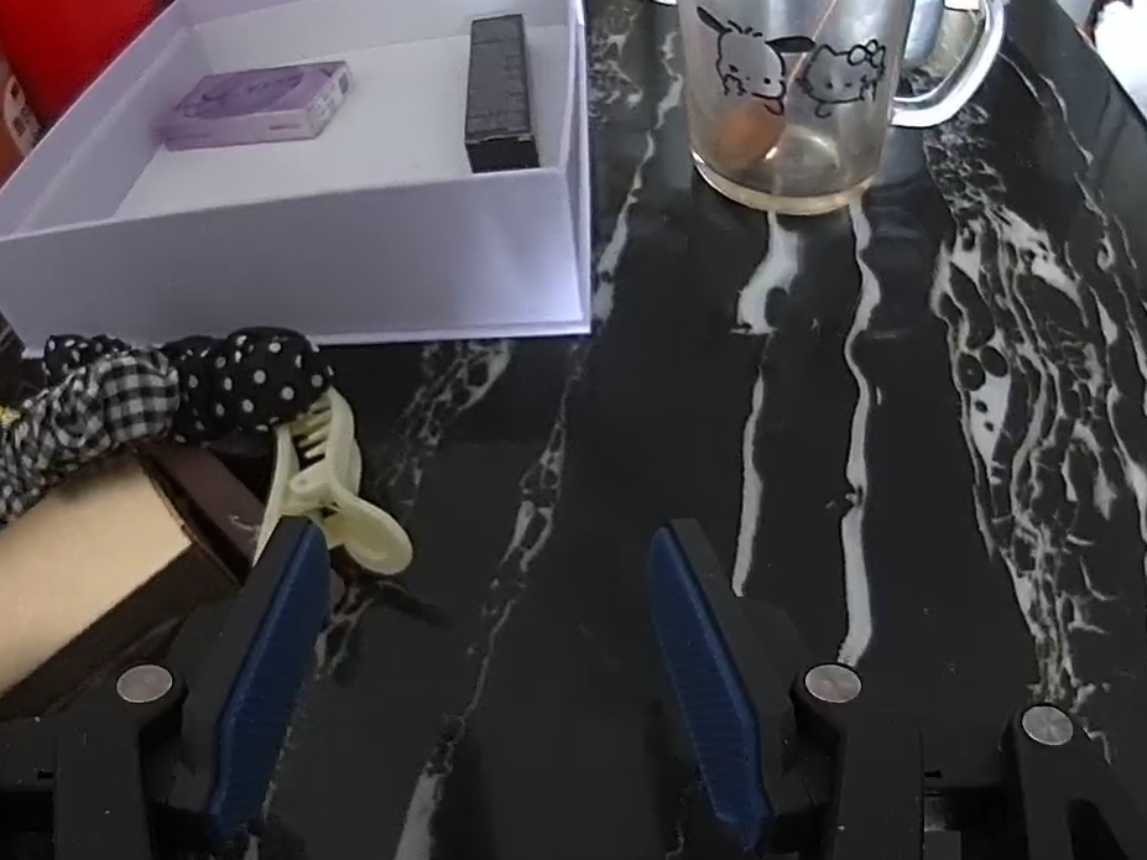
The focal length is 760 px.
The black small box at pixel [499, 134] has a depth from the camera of 27.4cm.
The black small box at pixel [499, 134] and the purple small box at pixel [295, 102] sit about 11.1cm from each other.
